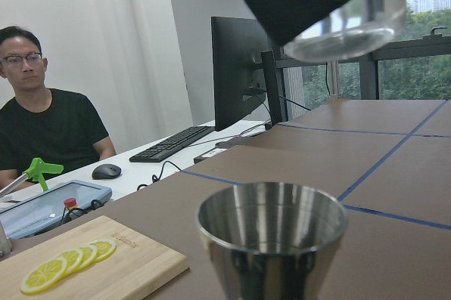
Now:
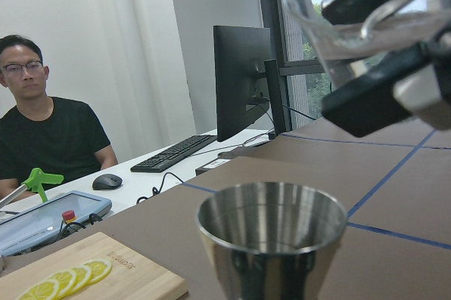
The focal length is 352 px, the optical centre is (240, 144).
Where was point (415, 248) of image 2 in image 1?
[404, 226]
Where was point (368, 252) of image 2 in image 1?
[359, 231]
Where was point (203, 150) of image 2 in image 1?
[200, 140]
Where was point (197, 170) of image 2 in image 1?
[195, 159]
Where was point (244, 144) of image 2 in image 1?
[241, 135]
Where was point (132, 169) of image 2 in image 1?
[130, 159]
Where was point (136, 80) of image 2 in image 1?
[133, 72]
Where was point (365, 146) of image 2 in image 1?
[359, 135]
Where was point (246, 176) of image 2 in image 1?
[243, 164]
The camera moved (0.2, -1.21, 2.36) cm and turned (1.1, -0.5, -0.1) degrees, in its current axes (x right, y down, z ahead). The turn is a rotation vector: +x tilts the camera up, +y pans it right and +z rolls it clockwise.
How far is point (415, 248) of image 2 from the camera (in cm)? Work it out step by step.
Match in image 1: (404, 226)
Lens distortion: small
With the camera's turn undone = (404, 226) rotated by (-1.1, 0.5, 0.1) degrees = (408, 234)
Parallax in y = 234 - 248 = -14 px
Pixels from centre = 234 - 144 = 90 px
Depth = (focal length × move down - pixels from centre × move ahead) / parallax = (352 × (-1.21) - 90 × 2.36) / (-14) = (-425.92 - 212.4) / (-14) = -638.32 / (-14) = 45.6 cm
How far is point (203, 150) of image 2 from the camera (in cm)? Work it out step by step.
Match in image 1: (200, 140)
Lens distortion: small
With the camera's turn undone = (200, 140) rotated by (-1.1, 0.5, 0.1) degrees = (203, 147)
Parallax in y = 147 - 150 = -3 px, too small to triangulate
Estimated depth ≈ 147.8 cm
